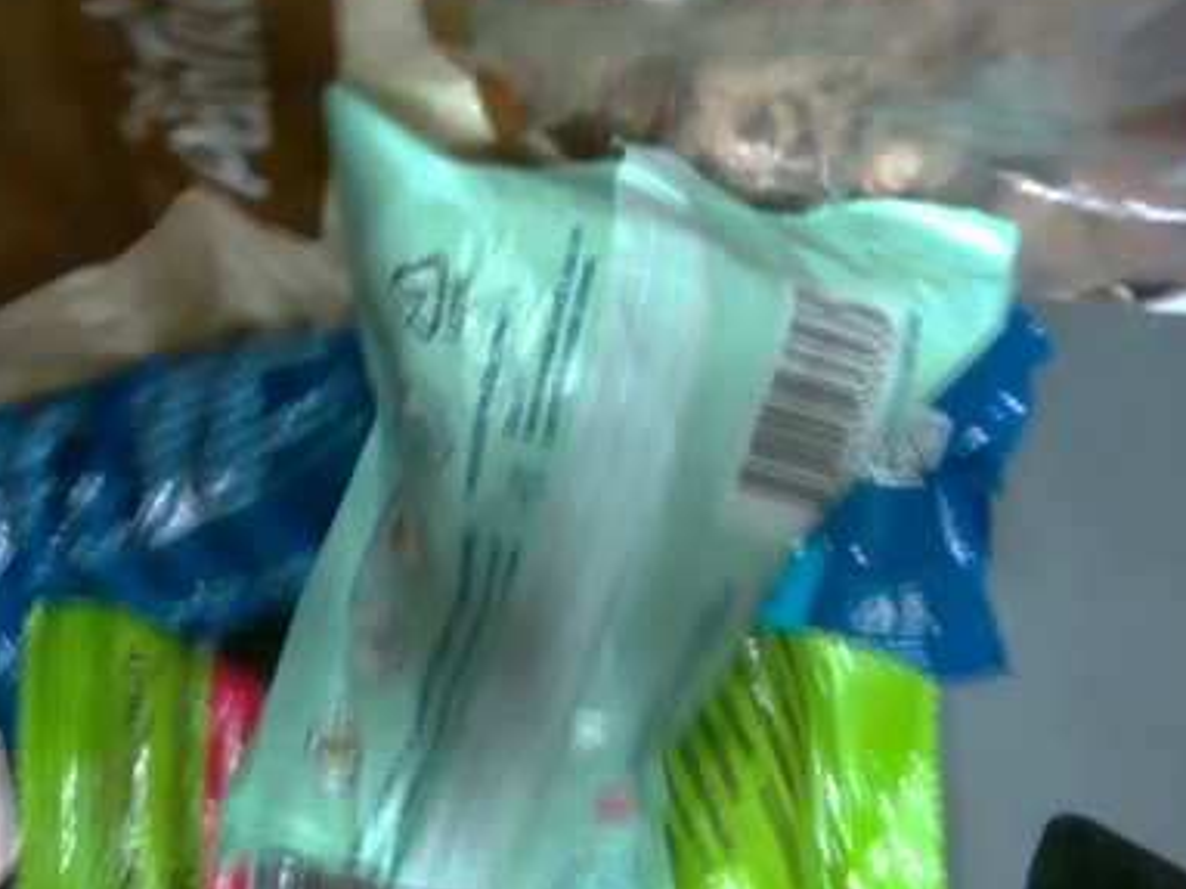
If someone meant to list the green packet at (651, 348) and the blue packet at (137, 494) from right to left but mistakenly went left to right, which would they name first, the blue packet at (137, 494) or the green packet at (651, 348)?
the blue packet
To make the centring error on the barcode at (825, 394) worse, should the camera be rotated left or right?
left
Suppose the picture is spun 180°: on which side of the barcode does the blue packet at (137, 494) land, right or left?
right
